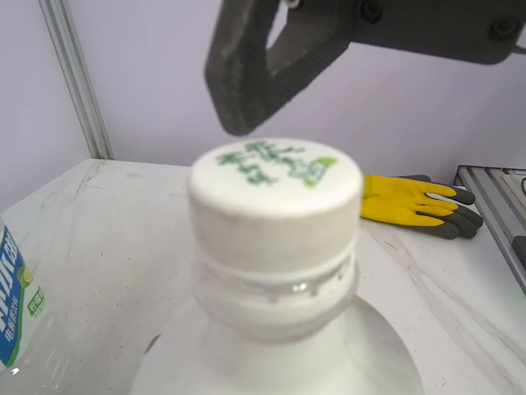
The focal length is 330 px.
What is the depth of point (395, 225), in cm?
46.3
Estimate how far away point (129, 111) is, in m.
0.66
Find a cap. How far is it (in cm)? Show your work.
Pixel: (275, 193)
Edges: (191, 210), (359, 210)
Span in pixels = 359 − 191 = 168 px
Real span ≈ 2.7 cm
Depth = focal length × real span / span in pixels = 330 × 2.7 / 168 = 5.3 cm
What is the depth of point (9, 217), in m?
0.49
